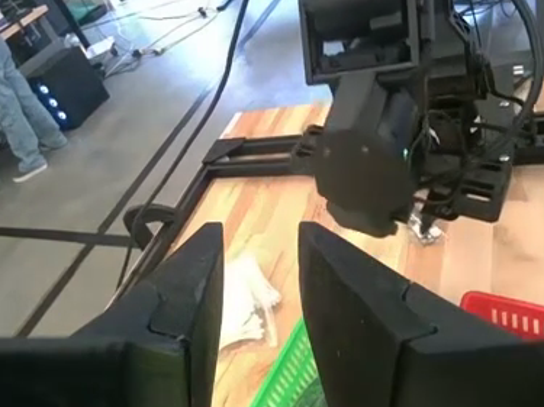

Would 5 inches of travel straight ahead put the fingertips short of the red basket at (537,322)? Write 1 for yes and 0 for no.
1
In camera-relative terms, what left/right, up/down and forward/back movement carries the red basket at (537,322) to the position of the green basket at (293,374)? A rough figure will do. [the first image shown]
left 7 inches; down 3 inches; forward 2 inches
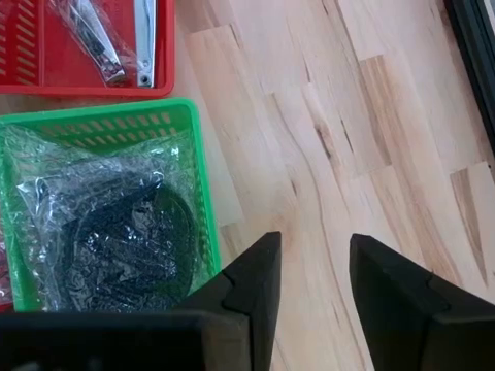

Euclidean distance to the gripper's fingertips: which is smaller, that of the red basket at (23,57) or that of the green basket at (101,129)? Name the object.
the green basket
